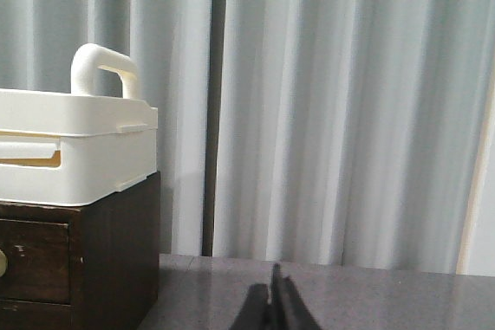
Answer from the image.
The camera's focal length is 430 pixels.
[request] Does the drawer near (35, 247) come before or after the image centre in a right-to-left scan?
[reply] after
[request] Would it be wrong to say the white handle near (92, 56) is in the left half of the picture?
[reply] no
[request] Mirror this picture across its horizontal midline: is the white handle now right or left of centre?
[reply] left
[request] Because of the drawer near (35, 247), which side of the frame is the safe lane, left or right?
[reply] right
